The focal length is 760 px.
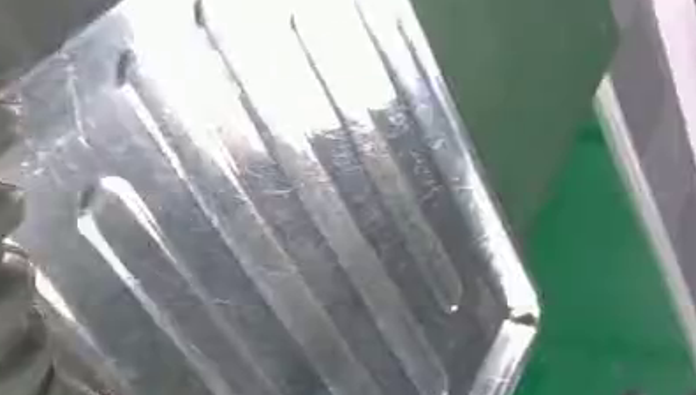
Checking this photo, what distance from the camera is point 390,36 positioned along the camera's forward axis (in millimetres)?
363

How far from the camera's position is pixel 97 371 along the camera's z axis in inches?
10.31

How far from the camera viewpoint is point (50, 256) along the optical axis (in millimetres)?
247

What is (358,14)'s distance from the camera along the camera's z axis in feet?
1.16

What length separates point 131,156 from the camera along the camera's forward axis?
26.9cm
